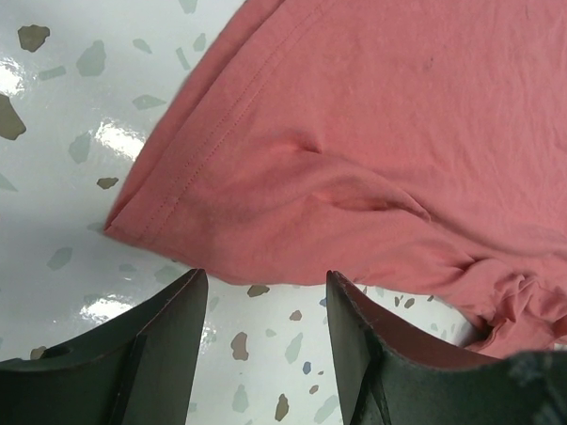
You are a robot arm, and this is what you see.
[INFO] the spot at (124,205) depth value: 17.2 centimeters.
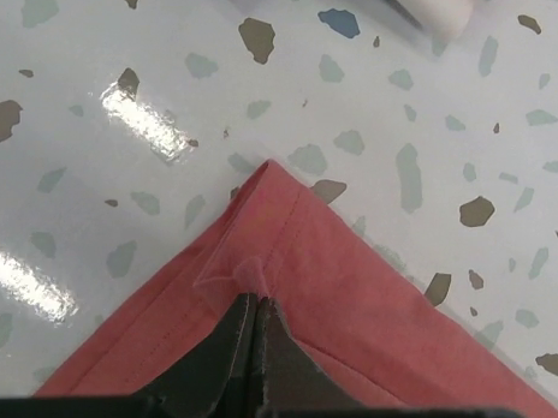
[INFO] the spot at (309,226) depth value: 20.6 centimeters.
